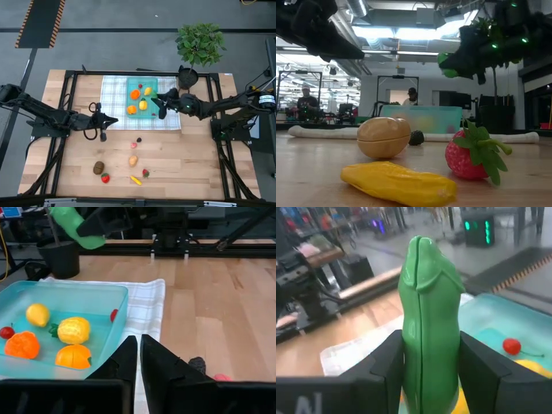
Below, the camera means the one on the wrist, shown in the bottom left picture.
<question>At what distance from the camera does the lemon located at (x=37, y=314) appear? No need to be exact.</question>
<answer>13 in</answer>
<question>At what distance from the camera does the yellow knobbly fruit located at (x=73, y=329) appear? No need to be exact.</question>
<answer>11 in</answer>
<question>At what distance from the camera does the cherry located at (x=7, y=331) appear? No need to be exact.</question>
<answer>13 in</answer>
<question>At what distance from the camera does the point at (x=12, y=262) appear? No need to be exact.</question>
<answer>101 in</answer>
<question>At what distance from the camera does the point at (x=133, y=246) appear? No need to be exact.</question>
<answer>26 in</answer>
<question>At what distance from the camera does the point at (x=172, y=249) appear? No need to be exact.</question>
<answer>24 in</answer>
